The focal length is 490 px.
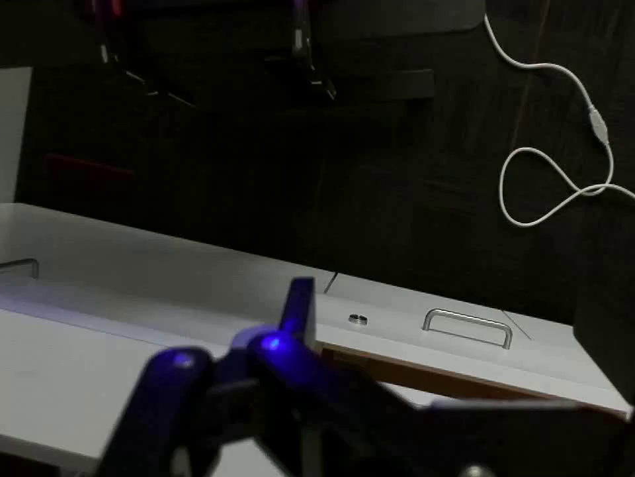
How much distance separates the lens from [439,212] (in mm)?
1310

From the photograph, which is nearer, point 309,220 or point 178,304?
point 178,304

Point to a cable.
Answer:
[547, 159]

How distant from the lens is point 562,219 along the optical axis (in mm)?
1277

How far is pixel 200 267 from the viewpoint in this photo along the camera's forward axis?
104.4 centimetres

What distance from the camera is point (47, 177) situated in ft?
4.584

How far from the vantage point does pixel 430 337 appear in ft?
1.870

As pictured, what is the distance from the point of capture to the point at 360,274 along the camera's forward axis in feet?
4.426

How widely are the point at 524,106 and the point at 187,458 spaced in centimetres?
136.4

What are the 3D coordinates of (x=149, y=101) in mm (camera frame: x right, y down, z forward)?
(-450, -367, 1346)

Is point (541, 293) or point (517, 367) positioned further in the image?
point (541, 293)

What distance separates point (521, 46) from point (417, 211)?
0.507m

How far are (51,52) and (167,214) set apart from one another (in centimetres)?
84.1

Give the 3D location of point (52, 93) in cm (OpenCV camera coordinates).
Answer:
(-71.3, -39.1, 137.4)

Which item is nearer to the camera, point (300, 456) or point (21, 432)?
point (300, 456)

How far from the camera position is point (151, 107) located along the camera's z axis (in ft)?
4.411

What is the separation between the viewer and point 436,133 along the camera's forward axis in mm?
1291

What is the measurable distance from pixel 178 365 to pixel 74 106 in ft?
4.798
